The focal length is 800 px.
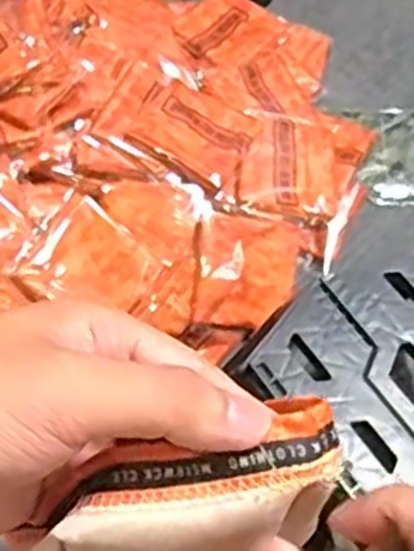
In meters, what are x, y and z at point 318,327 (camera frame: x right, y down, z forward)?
(0.095, 0.044, 0.683)

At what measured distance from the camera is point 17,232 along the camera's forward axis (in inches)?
33.39

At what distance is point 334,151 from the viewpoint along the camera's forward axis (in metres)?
0.98

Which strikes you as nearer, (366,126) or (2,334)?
(2,334)

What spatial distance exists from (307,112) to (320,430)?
82.0cm

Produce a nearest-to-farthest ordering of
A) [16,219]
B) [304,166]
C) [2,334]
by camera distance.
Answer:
[2,334], [16,219], [304,166]

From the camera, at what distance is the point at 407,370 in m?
0.91

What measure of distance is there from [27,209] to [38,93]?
0.406 feet

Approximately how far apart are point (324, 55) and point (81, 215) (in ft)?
1.46

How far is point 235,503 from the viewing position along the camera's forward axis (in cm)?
23.3

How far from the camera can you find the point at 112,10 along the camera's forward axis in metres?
1.01

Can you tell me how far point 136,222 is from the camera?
910mm

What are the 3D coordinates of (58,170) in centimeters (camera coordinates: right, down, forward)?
(-16.6, -11.8, 90.2)

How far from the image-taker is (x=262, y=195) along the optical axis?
3.055 feet

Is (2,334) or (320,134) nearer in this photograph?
(2,334)

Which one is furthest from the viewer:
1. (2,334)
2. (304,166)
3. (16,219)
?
(304,166)

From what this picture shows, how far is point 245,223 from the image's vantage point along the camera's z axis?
0.91 meters

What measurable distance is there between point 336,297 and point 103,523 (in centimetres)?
48.3

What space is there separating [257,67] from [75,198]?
0.32 metres

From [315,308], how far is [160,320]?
0.742 ft

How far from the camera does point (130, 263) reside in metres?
0.87

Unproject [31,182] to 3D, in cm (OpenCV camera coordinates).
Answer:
(-19.2, -10.1, 88.2)
